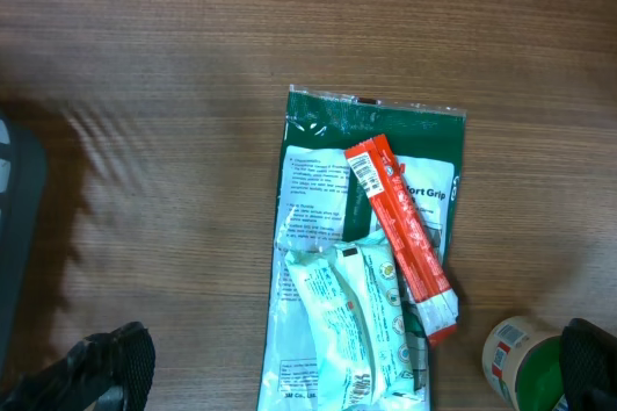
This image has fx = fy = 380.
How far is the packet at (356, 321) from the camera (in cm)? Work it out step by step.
Real size: about 6.2 cm
Endpoints: (312, 331), (402, 312)
Size in pixels = sqrt((402 - 312)^2 + (331 - 312)^2) = 92 px
Depth = focal length * real size / size in pixels = 380 * 6.2 / 92 = 25.6 cm
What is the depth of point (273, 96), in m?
0.297
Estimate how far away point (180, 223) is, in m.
0.288
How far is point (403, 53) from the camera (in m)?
0.306
